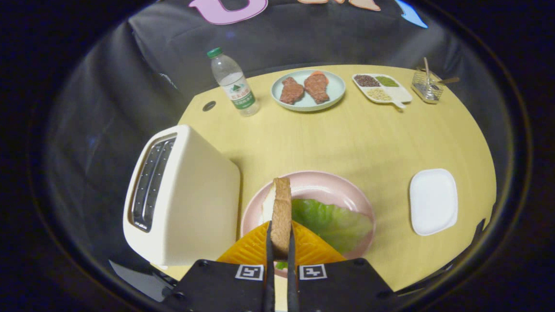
### Judging by depth only, is the bread slice seen at x=281, y=212 nearer to the viewer than the pink plate seen at x=328, y=184? Reply YES or NO.
YES

### What's the z-distance of the point at x=281, y=56 from the camera? No need to be exact.
0.57 m

### The leafy greens seen at x=332, y=220 are how far from the camera? No need to be exact.
0.20 m

### what depth is the point at x=285, y=172 at
No need to be exact.
0.29 m

### What is the distance between the camera and the point at x=236, y=228? No need to be exact.
0.24 m

### Find the distance between the point at x=408, y=117 and the camera. No need to be exact.
0.29 m

### Estimate the distance from the camera to the point at x=249, y=238. No need to be exact.
0.11 m

### Estimate the true distance between the pink plate seen at x=328, y=184 and the leafy greens seen at x=332, y=220. No need to be exact.
0.07 m

